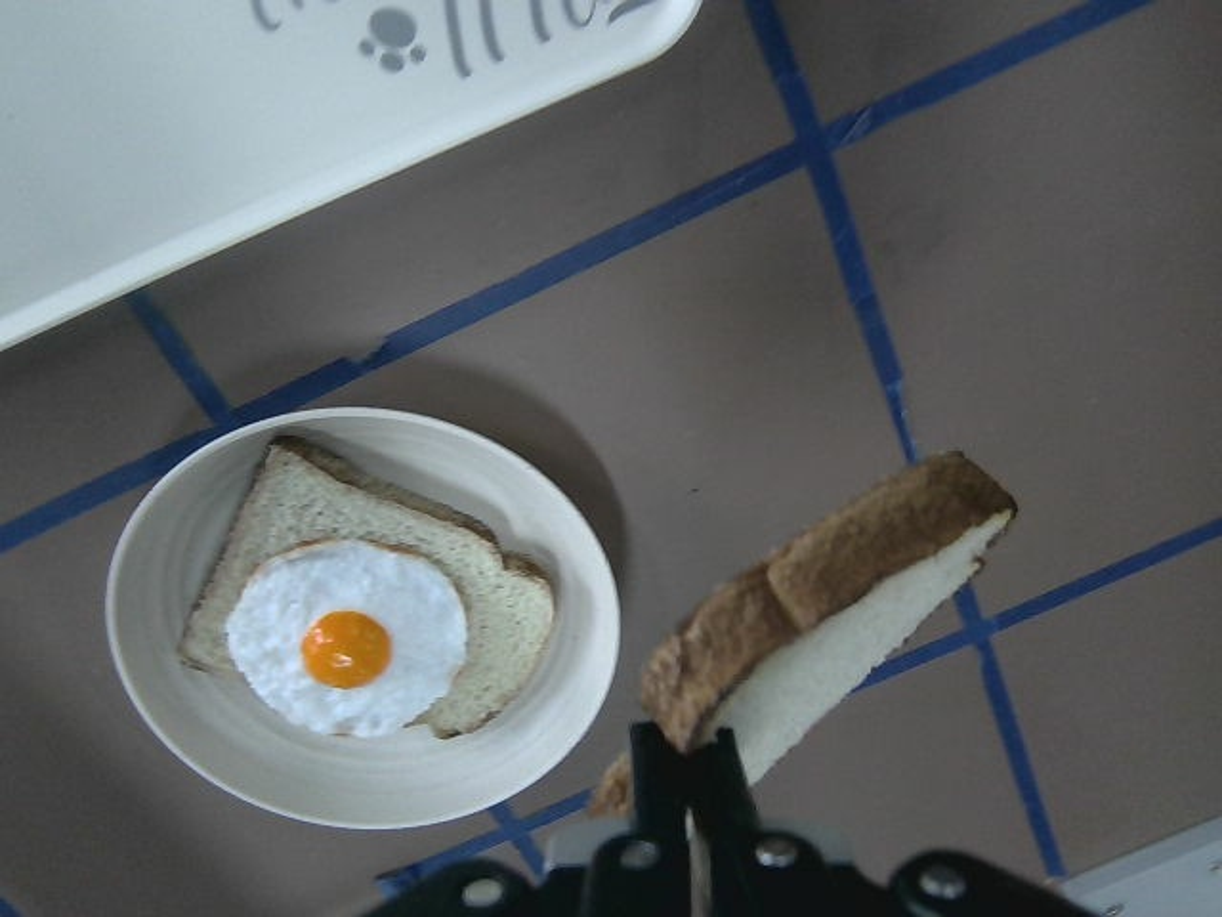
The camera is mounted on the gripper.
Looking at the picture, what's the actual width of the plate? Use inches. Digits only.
7.7
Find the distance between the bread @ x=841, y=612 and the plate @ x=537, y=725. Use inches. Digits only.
10.8
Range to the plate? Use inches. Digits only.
15.5
